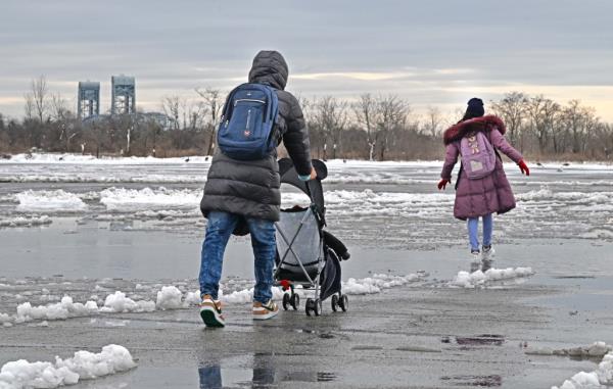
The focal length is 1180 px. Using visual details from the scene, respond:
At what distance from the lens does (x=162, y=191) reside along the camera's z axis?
2786 cm

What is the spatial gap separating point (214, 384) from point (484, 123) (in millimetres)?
7747

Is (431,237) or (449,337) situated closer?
(449,337)

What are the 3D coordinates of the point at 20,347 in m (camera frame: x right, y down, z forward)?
(-1.66, 0.89, 6.83)

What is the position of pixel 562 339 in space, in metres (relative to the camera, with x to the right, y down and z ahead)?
(1.62, 0.92, 7.44)

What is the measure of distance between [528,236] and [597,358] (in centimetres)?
946

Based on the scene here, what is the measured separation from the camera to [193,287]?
1005cm

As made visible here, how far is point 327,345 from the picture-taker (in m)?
7.09

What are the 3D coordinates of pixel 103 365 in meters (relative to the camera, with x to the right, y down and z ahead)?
(-1.04, 0.88, 6.04)

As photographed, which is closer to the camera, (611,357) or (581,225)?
(611,357)

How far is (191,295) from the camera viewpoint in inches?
357

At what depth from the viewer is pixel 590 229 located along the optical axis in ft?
56.5

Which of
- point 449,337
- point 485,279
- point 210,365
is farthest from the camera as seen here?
point 485,279

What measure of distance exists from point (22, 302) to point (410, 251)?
5.80 meters

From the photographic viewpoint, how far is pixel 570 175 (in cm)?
5441

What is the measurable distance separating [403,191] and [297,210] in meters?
23.5

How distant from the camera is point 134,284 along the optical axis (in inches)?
405

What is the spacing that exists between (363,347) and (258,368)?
977 mm

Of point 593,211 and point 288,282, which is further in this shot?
point 593,211

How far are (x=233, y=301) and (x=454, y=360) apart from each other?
2875mm

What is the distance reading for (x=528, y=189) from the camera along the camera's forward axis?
34.6 meters

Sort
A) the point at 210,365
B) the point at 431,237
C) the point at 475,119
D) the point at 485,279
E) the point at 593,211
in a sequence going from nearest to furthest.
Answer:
the point at 210,365
the point at 485,279
the point at 475,119
the point at 431,237
the point at 593,211

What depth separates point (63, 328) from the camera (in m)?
7.64
